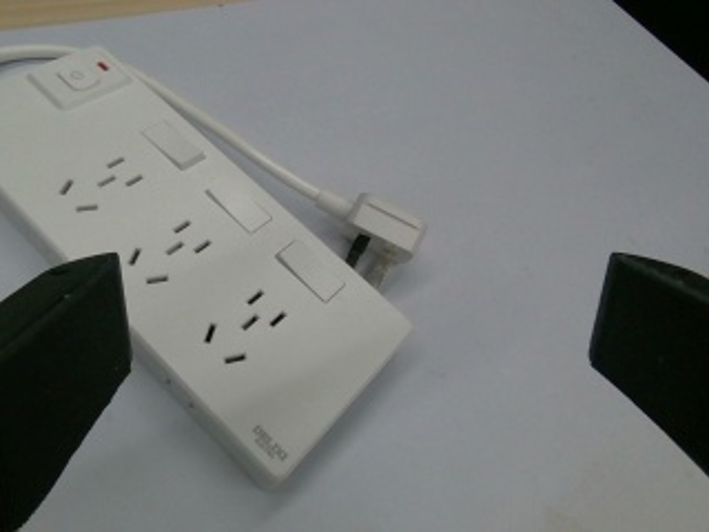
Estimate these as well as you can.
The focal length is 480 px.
**Question:** How far is the spot at (663, 351) from the spot at (504, 209) in cm? Digits only.
**Answer:** 22.1

**Question:** How far away from the viewer does the white plug at (384, 236) sit in cm? Digits only.
**Answer:** 21.8

**Question:** If you measured from the camera, would the spot at (424, 293) or the spot at (504, 209) be closer?
**Answer:** spot at (424, 293)

**Question:** Give the 3D distance separating the spot at (300, 32) and the white plug at (384, 236). I need it in cm. Digits only.
**Answer:** 19.2

